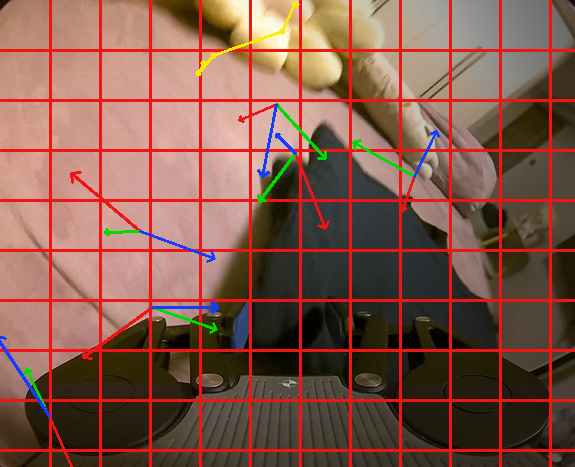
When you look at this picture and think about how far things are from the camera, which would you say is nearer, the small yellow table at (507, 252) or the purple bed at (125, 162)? Comparing the small yellow table at (507, 252) and the purple bed at (125, 162), the smaller distance from the camera belongs to the purple bed.
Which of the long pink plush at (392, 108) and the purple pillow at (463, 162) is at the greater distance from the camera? Of the long pink plush at (392, 108) and the purple pillow at (463, 162), the more distant from the viewpoint is the purple pillow.
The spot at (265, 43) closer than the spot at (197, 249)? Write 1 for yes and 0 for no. 0
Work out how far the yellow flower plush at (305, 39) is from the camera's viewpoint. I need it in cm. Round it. The camera depth at the yellow flower plush at (305, 39) is 52 cm.
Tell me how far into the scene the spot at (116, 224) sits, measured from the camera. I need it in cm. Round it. Along the camera's viewing axis, the spot at (116, 224) is 18 cm out.
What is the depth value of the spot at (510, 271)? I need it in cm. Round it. The spot at (510, 271) has a depth from the camera of 177 cm.
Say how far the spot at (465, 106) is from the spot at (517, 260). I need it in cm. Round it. Straight-line distance, the spot at (465, 106) to the spot at (517, 260): 140 cm.
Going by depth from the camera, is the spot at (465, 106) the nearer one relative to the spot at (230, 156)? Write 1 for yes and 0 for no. 0
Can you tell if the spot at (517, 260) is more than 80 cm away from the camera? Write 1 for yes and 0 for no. 1
